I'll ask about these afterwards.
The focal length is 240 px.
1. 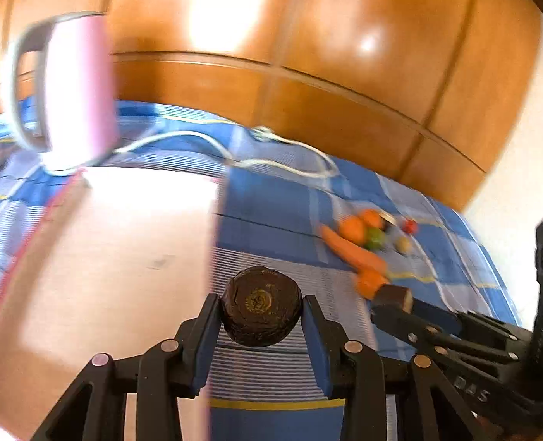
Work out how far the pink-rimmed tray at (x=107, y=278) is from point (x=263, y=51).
44.3 centimetres
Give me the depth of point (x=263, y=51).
36.9 centimetres
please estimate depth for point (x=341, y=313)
22.0 centimetres
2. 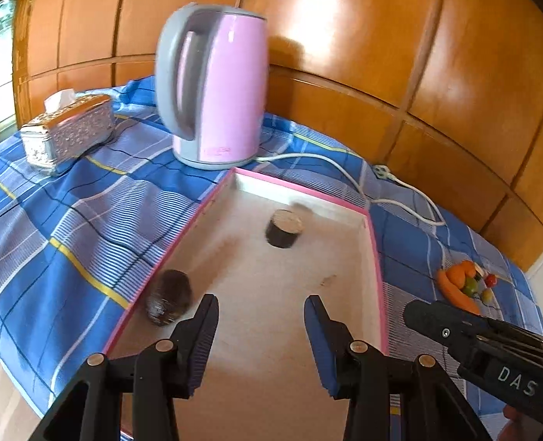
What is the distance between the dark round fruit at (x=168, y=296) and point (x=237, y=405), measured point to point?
9.0 centimetres
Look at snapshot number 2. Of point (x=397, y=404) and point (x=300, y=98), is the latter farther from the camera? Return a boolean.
true
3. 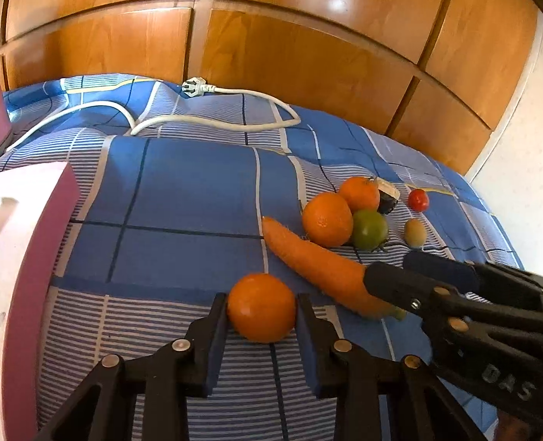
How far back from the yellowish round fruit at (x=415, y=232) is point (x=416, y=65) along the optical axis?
11.8 centimetres
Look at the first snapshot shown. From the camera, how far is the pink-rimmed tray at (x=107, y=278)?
16.8 centimetres
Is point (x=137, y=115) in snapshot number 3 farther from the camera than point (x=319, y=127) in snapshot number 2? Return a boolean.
false
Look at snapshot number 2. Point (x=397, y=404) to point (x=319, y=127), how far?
49.4 centimetres
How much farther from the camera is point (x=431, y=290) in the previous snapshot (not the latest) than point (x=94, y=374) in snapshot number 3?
21.8 centimetres
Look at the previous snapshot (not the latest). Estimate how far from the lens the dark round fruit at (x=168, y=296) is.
14.1 centimetres
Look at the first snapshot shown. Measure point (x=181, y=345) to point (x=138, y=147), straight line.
35.9 centimetres
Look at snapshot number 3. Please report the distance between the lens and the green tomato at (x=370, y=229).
16.7 centimetres
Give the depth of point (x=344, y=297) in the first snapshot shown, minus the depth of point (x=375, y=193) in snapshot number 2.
-17.5 centimetres
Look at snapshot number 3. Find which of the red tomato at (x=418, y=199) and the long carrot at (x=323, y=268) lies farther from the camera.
the red tomato
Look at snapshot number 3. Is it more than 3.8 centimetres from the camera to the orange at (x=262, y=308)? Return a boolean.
true
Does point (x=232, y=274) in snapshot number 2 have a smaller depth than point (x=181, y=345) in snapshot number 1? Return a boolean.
false
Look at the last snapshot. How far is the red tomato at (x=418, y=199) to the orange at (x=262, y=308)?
23.8 centimetres
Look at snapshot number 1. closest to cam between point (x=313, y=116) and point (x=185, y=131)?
point (x=185, y=131)
